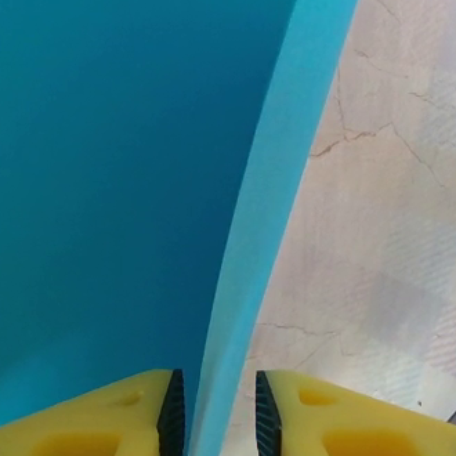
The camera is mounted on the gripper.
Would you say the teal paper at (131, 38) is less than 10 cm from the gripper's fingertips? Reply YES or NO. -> YES
